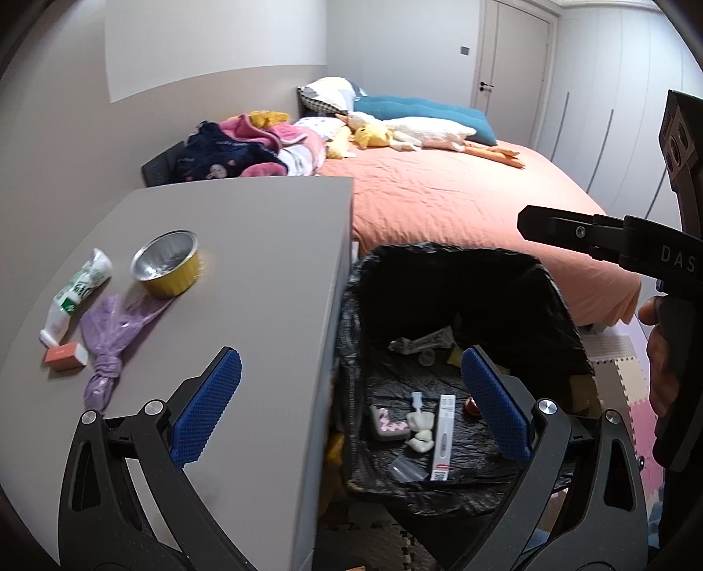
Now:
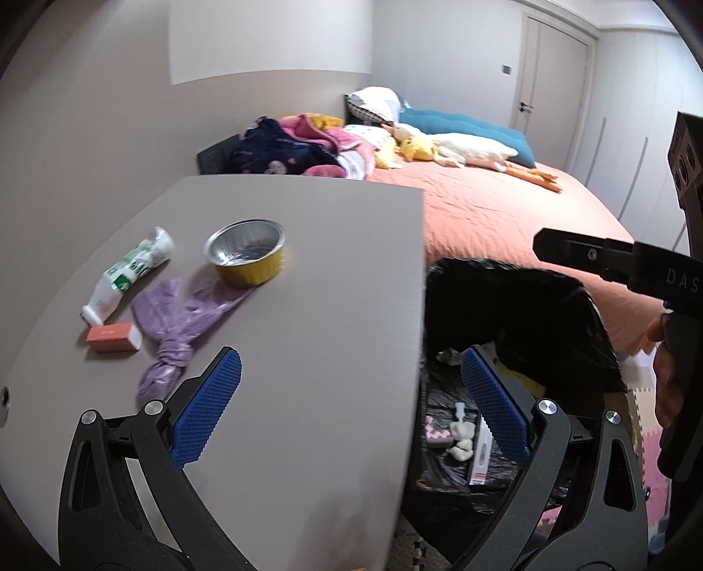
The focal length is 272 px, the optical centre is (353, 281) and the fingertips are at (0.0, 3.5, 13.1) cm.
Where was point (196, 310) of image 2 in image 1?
[125, 324]
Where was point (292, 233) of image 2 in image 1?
[210, 240]
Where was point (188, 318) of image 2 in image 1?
[117, 333]
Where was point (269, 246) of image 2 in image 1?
[184, 255]
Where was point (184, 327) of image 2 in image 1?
[113, 342]
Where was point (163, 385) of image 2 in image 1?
[99, 395]
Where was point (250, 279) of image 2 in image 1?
[169, 290]
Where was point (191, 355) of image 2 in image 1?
[120, 366]
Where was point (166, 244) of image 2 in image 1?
[103, 264]
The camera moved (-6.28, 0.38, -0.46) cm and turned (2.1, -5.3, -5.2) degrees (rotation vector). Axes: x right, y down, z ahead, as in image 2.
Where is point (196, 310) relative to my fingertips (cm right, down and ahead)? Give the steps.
Match in image 1: (125, 324)
Lens distortion: too large to triangulate
Depth ≈ 20.9 cm
Right of the camera ≈ -13.7 cm
Down from the camera ≈ 2.6 cm
Offset = (right, down, depth) - fingertips = (-13.7, 2.6, 20.9) - (0.0, 3.5, 13.1) = (-13.7, -0.9, 7.8) cm
Between the fingers? no
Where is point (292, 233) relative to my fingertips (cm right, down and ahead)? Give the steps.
Match in image 1: (210, 240)
Lens distortion: too large to triangulate
Depth ≈ 31.7 cm
Right of the camera ≈ -7.3 cm
Down from the camera ≈ -5.7 cm
Offset = (right, down, depth) - fingertips = (-7.3, -5.7, 31.7) - (0.0, 3.5, 13.1) = (-7.3, -9.2, 18.6) cm
Between the fingers? no
